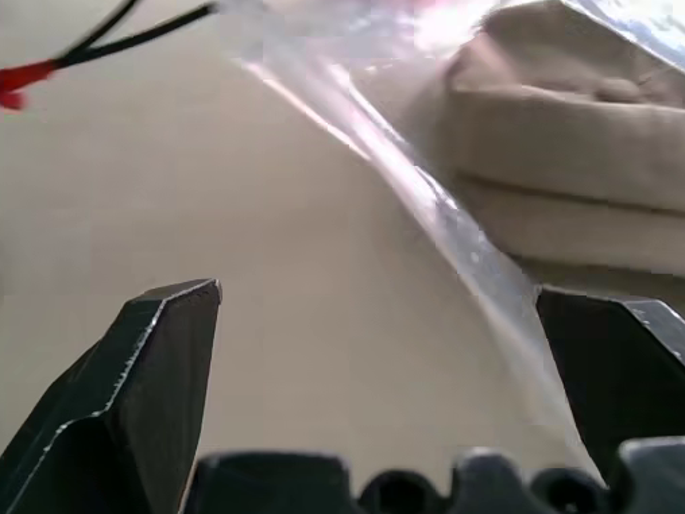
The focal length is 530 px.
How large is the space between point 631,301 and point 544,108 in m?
0.153

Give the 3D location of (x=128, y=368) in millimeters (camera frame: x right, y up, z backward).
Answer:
(-26, -14, -64)

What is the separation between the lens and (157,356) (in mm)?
69

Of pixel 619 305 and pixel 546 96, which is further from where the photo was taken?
pixel 546 96

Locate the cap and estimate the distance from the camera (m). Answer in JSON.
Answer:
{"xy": [607, 174], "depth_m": 0.203}

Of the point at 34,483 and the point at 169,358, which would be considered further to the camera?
the point at 169,358

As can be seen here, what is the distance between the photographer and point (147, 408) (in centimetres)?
6.5

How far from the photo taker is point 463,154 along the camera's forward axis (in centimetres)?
23.2

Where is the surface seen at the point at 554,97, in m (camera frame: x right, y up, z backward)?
(0.083, 0.062, -0.209)

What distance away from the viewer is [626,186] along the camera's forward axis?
0.201 metres

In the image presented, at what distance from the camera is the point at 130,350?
67mm

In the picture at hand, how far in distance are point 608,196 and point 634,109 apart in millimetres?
36

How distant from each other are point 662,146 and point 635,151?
0.011 metres

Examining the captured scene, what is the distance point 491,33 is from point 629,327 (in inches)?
9.03

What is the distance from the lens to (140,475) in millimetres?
61

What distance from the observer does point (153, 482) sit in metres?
0.064

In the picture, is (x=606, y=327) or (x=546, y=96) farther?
(x=546, y=96)

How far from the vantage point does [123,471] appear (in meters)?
0.060
